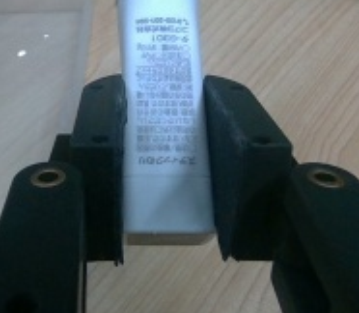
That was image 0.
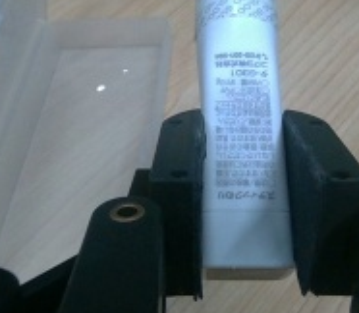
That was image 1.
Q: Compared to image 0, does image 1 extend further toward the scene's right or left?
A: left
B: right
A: A: left
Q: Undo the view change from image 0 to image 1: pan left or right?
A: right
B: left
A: A: right
